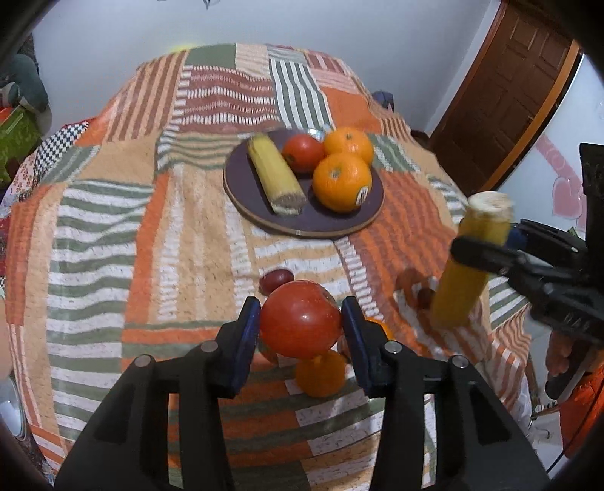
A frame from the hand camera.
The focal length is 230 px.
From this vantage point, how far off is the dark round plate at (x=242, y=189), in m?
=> 0.233 meters
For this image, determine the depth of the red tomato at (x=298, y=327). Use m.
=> 0.103 meters
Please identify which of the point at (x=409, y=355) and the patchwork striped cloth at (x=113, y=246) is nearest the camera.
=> The point at (x=409, y=355)
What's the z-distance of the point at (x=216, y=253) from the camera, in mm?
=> 195 millimeters
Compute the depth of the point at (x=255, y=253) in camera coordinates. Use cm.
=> 19.9 centimeters
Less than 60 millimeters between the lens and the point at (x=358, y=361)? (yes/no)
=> No
